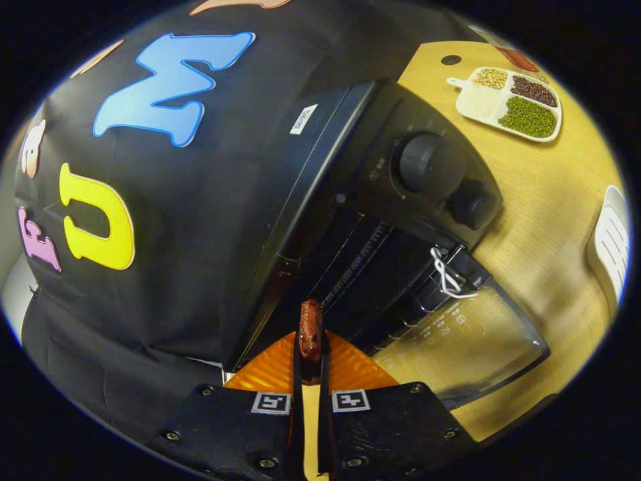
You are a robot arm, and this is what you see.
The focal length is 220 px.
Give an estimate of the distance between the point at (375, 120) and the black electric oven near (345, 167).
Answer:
3.0 cm
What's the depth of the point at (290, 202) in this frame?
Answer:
11.3 cm
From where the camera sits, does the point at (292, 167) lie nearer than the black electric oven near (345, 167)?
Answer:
no
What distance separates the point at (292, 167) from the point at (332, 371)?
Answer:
13.2 cm
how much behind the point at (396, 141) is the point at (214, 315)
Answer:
46.3 cm
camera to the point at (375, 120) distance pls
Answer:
8.2 cm
